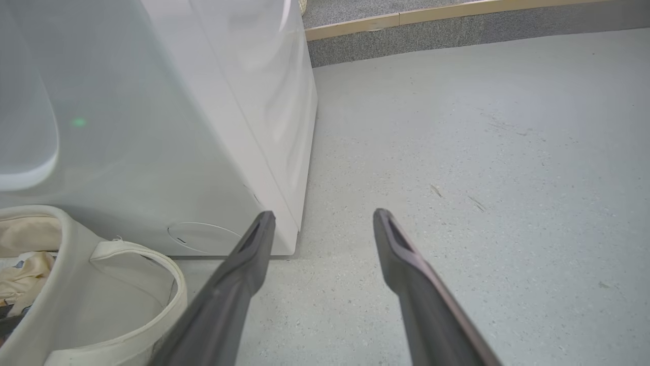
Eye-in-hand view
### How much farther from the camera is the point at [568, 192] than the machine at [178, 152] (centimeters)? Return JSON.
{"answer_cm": 18.9}

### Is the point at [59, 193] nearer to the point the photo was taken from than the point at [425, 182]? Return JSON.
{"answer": true}

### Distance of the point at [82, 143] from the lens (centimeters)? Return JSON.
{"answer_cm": 21.0}

